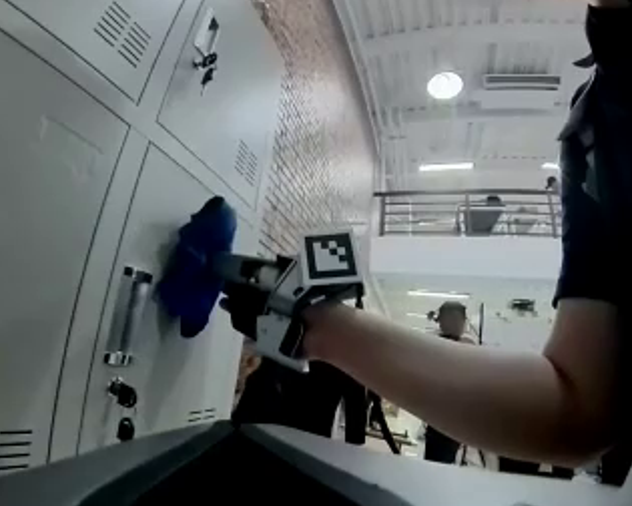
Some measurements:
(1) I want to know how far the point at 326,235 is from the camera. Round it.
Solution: About 13 inches
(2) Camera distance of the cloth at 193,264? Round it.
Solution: About 13 inches
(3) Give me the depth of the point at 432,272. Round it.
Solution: About 187 inches
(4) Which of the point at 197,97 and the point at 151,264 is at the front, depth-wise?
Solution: The point at 151,264
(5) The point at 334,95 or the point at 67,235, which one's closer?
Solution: The point at 67,235
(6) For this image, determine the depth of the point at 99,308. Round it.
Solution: About 9 inches
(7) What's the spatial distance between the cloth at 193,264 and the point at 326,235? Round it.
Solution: About 6 inches
